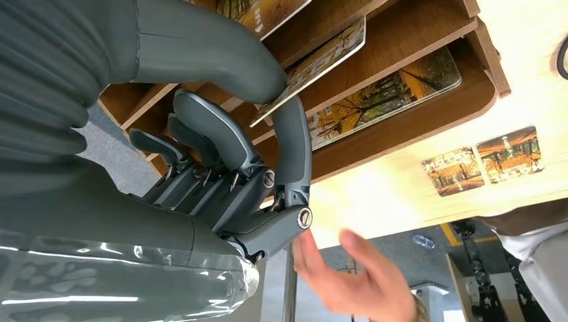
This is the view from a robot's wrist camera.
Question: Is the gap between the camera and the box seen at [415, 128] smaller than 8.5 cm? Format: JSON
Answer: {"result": false}

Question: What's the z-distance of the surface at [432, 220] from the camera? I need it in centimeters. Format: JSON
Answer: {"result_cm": 46.1}

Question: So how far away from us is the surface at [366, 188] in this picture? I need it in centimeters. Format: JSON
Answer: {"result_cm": 41.2}

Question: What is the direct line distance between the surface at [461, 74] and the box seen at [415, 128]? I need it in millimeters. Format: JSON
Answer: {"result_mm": 33}

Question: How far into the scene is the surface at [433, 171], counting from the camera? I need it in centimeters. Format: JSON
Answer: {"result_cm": 37.5}

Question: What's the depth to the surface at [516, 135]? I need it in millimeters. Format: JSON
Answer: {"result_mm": 325}

